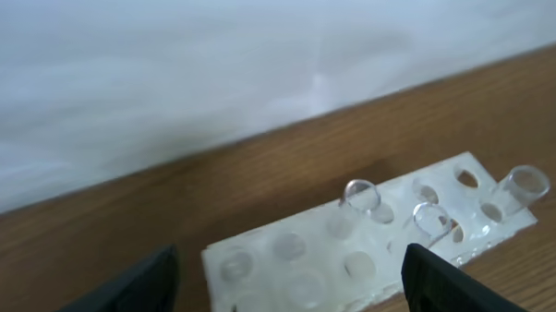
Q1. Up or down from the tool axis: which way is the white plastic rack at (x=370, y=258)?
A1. down

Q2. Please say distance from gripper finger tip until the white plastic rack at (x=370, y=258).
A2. 8.1 cm

